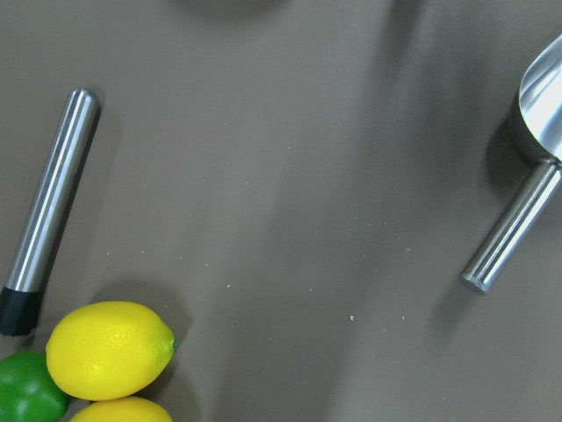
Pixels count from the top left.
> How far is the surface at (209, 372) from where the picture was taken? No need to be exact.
0.31 metres.
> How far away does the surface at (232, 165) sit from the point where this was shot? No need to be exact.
0.33 metres.
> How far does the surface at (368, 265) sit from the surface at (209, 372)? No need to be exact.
0.15 metres.
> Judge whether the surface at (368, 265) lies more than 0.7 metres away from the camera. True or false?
False.
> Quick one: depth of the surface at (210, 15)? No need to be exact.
0.35 metres.
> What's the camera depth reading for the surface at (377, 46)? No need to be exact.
0.32 metres.
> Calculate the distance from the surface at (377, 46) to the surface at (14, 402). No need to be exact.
0.38 metres.
